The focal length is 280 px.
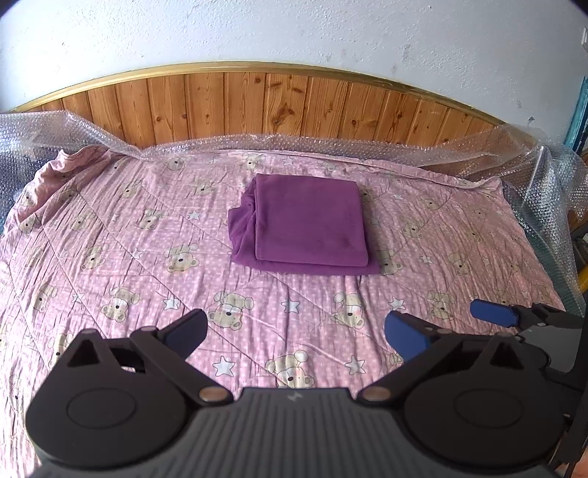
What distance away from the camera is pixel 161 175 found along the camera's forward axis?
1.780 feet

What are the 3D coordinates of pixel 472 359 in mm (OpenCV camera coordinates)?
(62, 38, 77)

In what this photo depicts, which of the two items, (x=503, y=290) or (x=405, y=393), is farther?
(x=503, y=290)

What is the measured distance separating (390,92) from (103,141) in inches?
27.60

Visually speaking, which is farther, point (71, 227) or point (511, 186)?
point (511, 186)

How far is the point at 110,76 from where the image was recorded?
0.431m

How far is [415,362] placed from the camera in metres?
0.073

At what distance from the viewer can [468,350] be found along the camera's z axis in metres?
0.079

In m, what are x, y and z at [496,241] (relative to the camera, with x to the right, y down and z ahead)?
(0.496, -0.027, 0.549)

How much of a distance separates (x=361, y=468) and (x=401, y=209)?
587 mm

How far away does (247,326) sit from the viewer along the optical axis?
0.362 m

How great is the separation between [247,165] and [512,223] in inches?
29.11

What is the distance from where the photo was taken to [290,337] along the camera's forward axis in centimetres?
35.9

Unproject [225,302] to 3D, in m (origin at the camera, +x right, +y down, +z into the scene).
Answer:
(-0.102, 0.072, 0.382)

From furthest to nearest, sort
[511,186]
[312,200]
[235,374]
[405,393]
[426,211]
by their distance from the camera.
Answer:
[511,186], [426,211], [312,200], [235,374], [405,393]

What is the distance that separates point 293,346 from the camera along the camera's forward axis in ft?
1.148

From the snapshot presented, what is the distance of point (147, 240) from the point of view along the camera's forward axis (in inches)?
17.21

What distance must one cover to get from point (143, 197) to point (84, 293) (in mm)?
238

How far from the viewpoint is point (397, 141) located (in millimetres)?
630

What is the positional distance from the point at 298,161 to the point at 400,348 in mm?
556

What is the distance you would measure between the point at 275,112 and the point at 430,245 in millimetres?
442

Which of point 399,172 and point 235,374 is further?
point 399,172

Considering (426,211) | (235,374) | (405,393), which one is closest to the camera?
(405,393)
